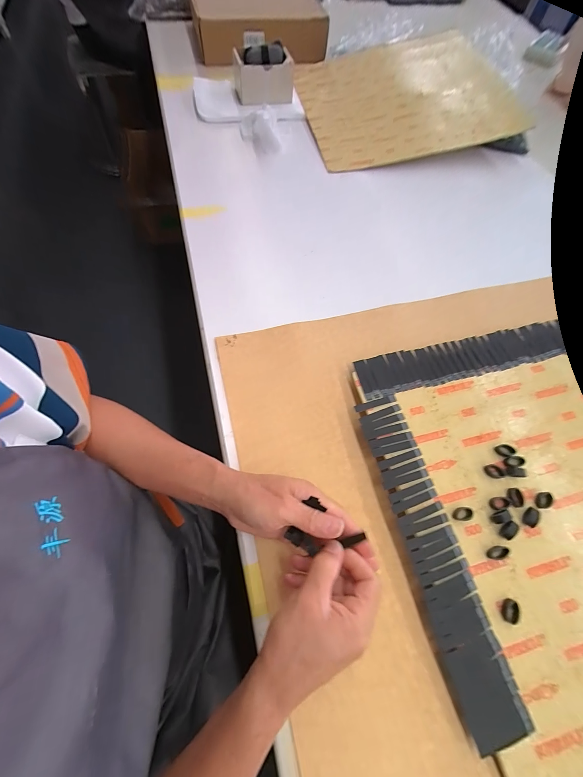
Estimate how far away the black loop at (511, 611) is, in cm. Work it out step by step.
Edge pixels: (510, 598), (510, 624)
Actual span: about 2.7 cm
Apparent span = 624 - 598 = 26 px
Focal length: about 300 px
Distance = focal length * actual span / apparent span = 300 * 2.7 / 26 = 31.2 cm
